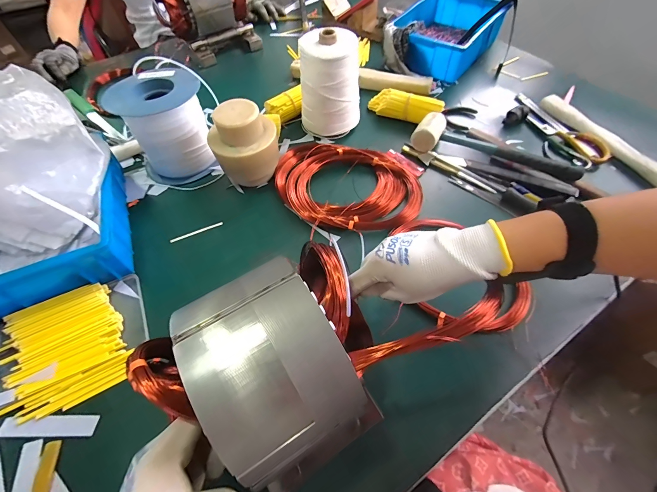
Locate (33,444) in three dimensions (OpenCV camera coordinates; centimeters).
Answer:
(-33.7, 22.6, 35.3)

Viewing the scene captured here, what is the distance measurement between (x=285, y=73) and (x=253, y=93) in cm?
10.5

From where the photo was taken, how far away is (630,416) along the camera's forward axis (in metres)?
0.986

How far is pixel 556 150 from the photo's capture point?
61.0cm

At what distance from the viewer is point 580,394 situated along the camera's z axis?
1.053 m

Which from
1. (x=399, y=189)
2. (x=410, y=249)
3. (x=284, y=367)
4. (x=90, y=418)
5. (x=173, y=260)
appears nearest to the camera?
(x=284, y=367)

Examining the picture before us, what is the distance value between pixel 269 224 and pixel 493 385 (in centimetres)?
38.4

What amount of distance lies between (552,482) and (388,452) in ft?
0.886

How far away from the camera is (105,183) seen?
1.520 feet

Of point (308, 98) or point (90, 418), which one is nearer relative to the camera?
point (90, 418)

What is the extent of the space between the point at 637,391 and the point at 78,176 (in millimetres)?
1560

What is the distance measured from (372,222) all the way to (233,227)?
23.1cm

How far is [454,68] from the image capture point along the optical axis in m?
0.701

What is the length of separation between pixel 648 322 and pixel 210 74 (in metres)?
1.510

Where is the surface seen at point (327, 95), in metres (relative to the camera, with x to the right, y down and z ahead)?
(-0.003, -0.271, 0.552)

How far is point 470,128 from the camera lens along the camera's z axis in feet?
2.113

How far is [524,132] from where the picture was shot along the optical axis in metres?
0.634

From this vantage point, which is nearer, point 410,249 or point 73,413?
point 410,249

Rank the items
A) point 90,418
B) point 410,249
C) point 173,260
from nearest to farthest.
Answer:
point 410,249
point 90,418
point 173,260

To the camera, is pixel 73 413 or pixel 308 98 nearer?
pixel 73 413

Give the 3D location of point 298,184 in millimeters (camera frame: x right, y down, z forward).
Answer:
(-50, -103, 513)

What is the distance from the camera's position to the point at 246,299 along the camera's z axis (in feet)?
0.759

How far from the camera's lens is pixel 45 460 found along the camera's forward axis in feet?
1.124
